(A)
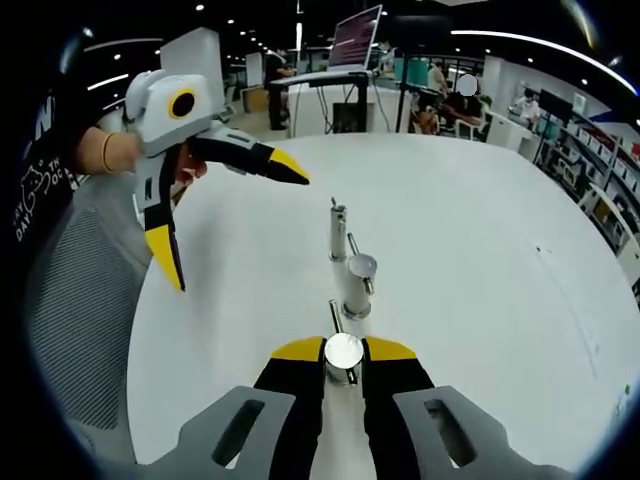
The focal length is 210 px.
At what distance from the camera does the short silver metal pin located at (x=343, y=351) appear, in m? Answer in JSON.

{"answer_m": 0.099}

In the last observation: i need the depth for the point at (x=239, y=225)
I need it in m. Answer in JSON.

{"answer_m": 0.262}

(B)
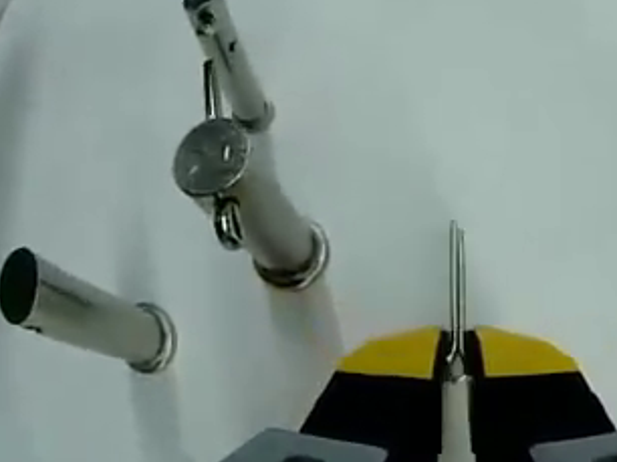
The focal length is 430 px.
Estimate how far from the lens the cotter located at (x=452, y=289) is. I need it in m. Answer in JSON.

{"answer_m": 0.129}

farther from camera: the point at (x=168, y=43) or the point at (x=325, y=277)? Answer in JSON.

{"answer": "point at (x=168, y=43)"}

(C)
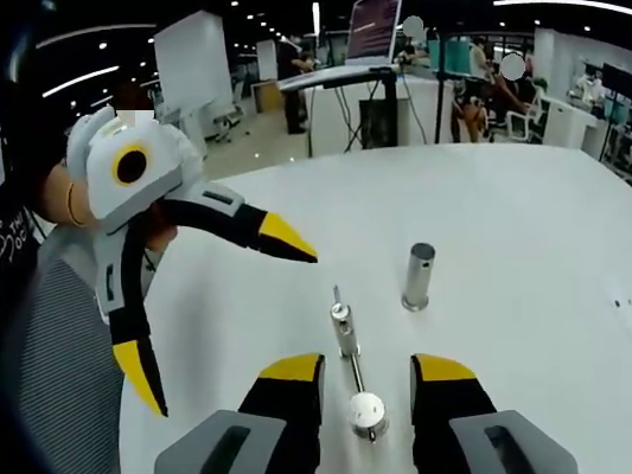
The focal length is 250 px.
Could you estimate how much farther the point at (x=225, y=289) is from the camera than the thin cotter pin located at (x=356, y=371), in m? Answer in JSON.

{"answer_m": 0.095}

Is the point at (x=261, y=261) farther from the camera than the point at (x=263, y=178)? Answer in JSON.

{"answer": false}

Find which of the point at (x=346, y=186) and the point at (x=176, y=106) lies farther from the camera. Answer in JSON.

{"answer": "point at (x=176, y=106)"}

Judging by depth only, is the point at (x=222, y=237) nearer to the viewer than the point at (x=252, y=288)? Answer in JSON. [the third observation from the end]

{"answer": false}

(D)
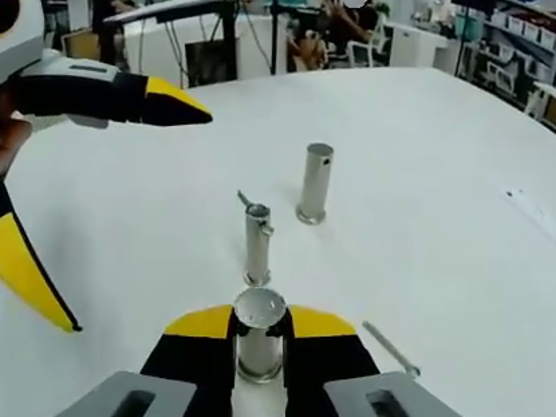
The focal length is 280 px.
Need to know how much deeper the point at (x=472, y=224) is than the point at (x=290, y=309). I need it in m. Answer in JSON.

{"answer_m": 0.126}

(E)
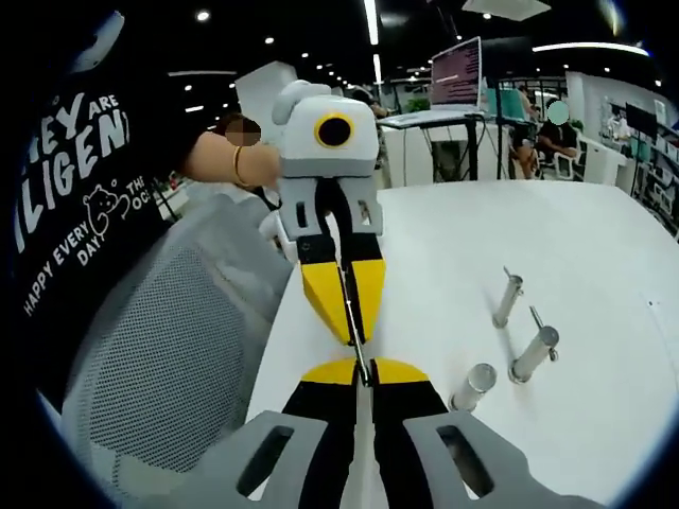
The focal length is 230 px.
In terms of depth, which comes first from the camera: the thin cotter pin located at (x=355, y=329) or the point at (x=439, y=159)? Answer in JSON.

{"answer": "thin cotter pin located at (x=355, y=329)"}

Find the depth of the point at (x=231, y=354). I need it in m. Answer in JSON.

{"answer_m": 0.224}

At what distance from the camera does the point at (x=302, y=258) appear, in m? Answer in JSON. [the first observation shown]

{"answer_m": 0.224}

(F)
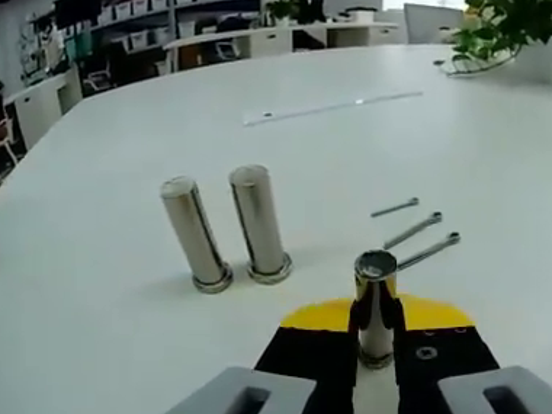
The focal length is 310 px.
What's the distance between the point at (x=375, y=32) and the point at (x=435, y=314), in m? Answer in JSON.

{"answer_m": 3.628}

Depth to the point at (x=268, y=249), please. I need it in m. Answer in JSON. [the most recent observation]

{"answer_m": 0.164}

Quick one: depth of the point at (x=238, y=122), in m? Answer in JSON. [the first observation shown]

{"answer_m": 3.588}

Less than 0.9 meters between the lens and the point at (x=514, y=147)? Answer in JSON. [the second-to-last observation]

{"answer": false}

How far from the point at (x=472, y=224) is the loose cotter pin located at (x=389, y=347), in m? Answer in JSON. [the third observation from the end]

{"answer_m": 0.166}

